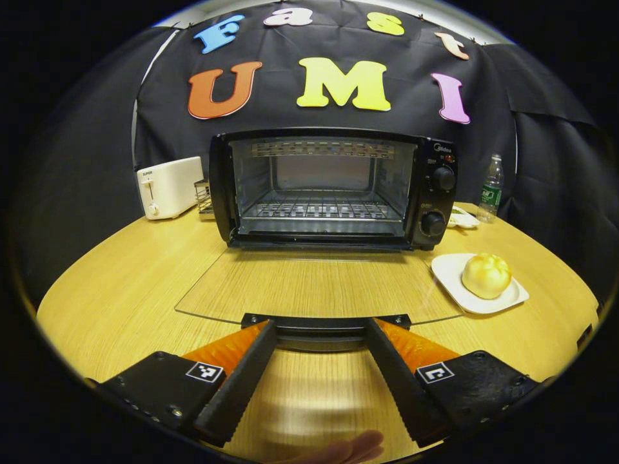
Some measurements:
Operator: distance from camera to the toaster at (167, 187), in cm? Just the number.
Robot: 38.9
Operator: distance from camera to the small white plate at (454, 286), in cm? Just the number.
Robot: 19.6
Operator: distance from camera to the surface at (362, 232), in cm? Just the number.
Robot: 27.5
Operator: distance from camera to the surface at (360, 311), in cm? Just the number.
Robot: 18.5
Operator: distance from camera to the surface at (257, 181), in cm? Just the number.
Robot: 35.1
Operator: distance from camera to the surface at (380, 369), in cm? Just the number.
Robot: 9.6
